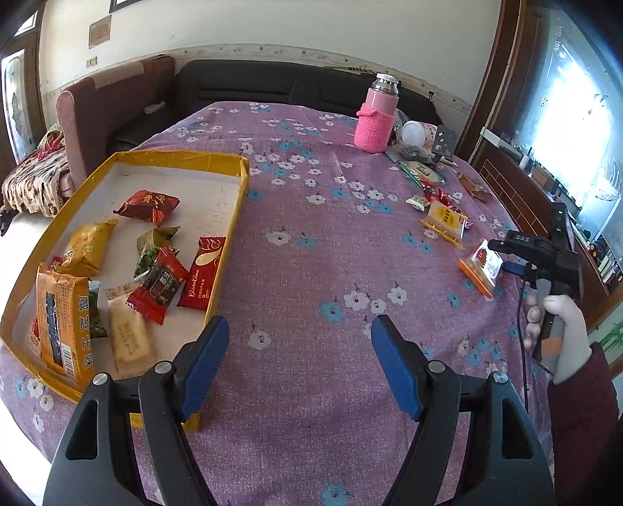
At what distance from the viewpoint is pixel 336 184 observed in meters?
0.37

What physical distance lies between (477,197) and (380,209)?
33.1 centimetres

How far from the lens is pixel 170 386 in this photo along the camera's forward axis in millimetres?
64

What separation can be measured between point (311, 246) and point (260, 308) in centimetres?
9.7

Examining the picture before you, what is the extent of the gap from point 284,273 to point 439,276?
20.1cm

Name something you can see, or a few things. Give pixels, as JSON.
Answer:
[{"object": "maroon sleeve", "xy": [580, 420]}]

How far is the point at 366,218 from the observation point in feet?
1.06

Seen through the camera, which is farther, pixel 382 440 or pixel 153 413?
pixel 382 440

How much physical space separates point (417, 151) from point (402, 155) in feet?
0.13

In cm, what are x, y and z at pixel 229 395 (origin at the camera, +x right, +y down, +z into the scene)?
(-5.2, 10.4, 15.2)

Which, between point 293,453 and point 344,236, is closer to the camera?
point 293,453

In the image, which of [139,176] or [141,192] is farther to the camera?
[139,176]

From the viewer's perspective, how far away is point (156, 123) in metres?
1.08

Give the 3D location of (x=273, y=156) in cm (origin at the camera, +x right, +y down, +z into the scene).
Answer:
(-4.6, -17.3, 39.2)

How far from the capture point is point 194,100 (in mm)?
1224

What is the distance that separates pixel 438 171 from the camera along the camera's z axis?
518 mm

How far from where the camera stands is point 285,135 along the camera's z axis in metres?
0.48

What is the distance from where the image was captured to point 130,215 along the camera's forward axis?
226mm
